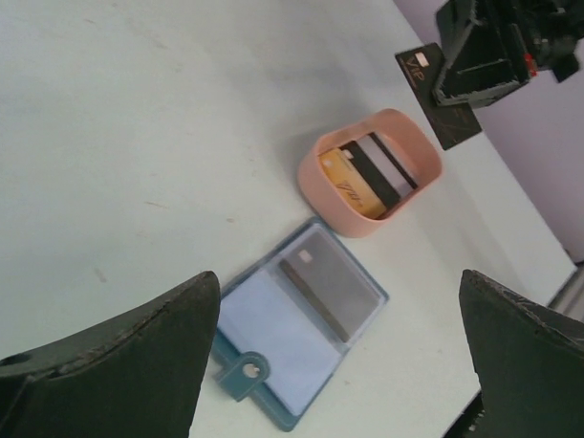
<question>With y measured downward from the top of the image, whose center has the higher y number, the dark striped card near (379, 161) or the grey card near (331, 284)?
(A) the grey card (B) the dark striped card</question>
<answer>(A) the grey card</answer>
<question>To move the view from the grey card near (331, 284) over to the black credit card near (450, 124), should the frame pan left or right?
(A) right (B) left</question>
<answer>(A) right</answer>
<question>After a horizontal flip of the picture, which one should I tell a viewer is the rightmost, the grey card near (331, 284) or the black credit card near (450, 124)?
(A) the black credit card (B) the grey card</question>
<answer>(B) the grey card</answer>
